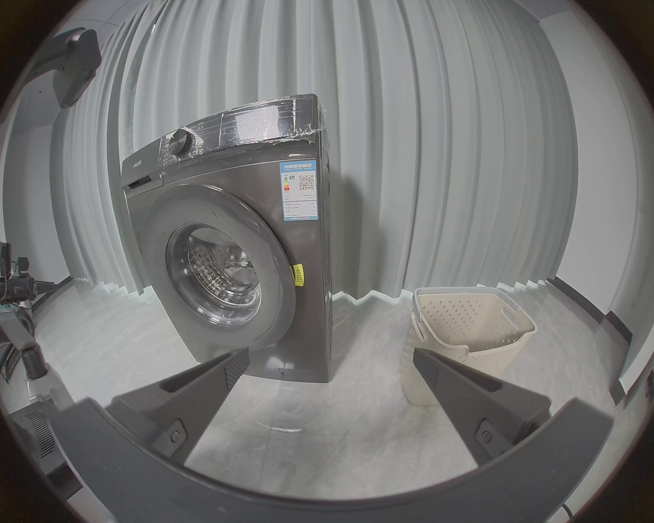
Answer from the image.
Q1. ok so the spot at (443, 381) and the spot at (291, 408), which one is further away from the camera in this shot
Reply in plain English.
A1. The spot at (291, 408) is deeper.

Q2. The spot at (406, 160) is less than 200 cm from camera, true?
A2. Yes.

Q3. closer one? the spot at (224, 230) / the spot at (342, 263)
Reply in plain English.
A3. Looks like the spot at (224, 230).

